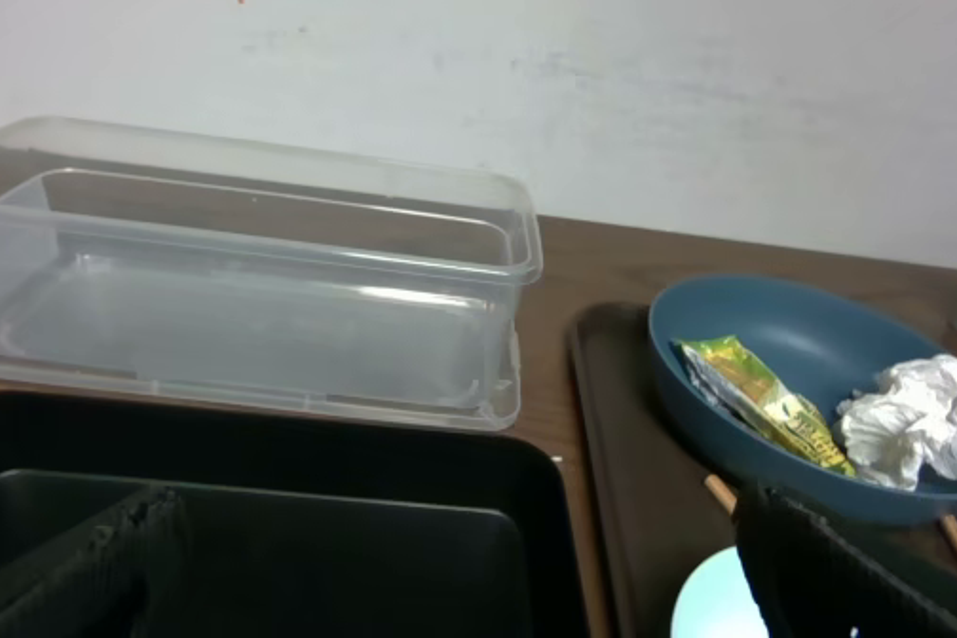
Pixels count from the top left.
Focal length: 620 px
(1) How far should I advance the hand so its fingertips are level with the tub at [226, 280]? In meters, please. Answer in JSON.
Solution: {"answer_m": 0.217}
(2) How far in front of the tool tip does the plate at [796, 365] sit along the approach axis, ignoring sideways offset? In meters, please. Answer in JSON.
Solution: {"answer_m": 0.289}
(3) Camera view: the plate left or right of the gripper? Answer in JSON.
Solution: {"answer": "right"}
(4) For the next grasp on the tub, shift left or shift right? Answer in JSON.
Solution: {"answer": "left"}
